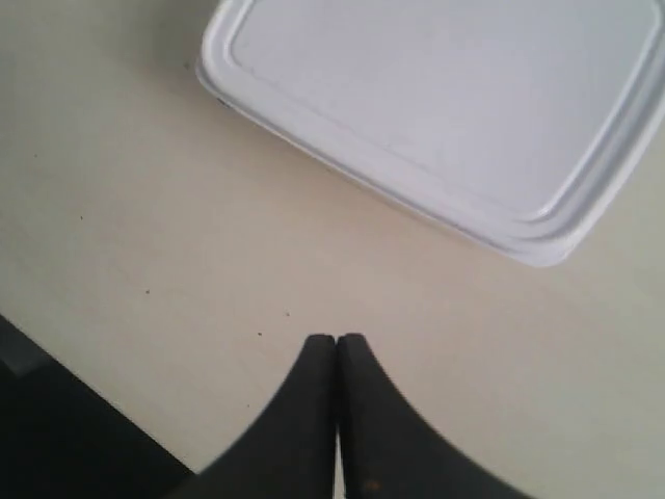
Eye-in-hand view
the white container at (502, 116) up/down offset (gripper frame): up 4.4 cm
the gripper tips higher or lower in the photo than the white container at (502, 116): lower
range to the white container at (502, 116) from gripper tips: 13.4 cm
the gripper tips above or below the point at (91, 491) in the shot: above
